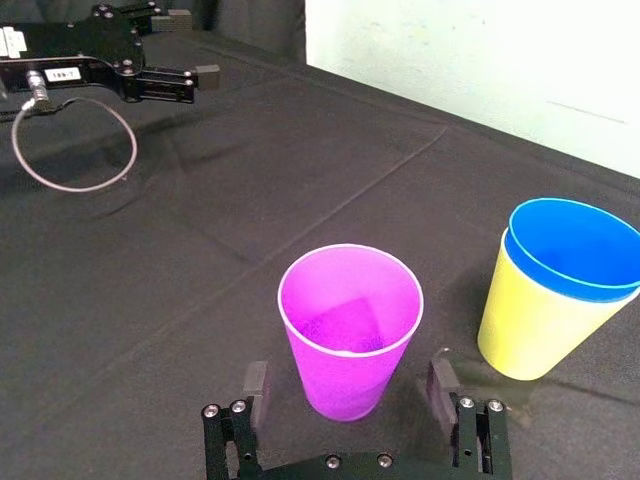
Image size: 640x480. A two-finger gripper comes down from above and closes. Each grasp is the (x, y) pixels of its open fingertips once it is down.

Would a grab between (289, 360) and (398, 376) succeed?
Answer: No

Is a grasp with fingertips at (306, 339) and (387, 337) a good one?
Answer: No

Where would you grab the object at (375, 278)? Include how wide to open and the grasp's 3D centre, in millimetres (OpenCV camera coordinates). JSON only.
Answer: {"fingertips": [[260, 323], [434, 341]], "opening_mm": 85, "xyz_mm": [11, 42, 191]}

